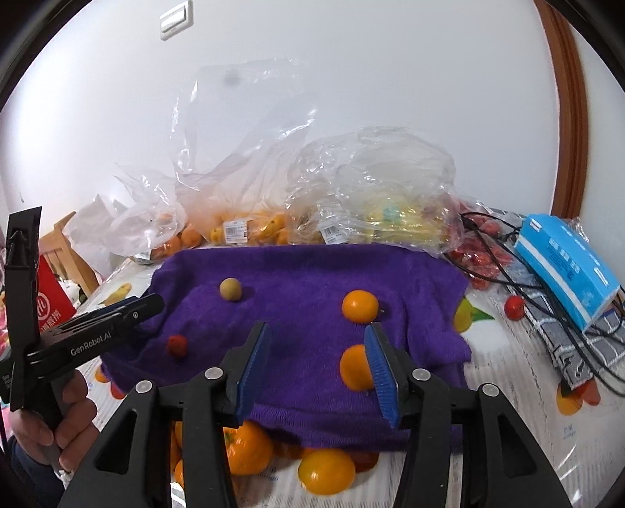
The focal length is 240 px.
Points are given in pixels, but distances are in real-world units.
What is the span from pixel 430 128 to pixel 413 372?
41.5 centimetres

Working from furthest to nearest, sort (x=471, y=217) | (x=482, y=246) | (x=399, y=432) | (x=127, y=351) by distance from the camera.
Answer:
(x=471, y=217) → (x=482, y=246) → (x=127, y=351) → (x=399, y=432)

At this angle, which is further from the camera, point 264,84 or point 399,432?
point 264,84

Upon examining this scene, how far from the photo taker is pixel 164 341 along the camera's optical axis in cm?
22.3

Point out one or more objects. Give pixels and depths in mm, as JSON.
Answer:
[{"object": "purple towel", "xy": [313, 274], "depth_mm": 295}]

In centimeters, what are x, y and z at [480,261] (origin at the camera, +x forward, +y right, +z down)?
(23.8, 20.0, 0.6)

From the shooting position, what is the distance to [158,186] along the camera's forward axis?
0.293 meters

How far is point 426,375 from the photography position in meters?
0.070

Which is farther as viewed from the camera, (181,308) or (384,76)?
(384,76)

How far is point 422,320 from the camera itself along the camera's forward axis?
0.611ft

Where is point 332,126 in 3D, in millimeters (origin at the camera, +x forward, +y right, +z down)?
(382, 33, -224)

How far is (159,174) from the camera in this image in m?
0.326

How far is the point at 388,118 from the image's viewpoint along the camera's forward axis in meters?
0.356

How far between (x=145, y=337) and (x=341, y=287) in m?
0.242

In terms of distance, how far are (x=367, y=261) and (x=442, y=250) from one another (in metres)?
0.089

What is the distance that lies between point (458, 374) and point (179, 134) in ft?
1.040

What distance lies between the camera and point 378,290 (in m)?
0.259

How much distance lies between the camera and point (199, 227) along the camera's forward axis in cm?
37.6
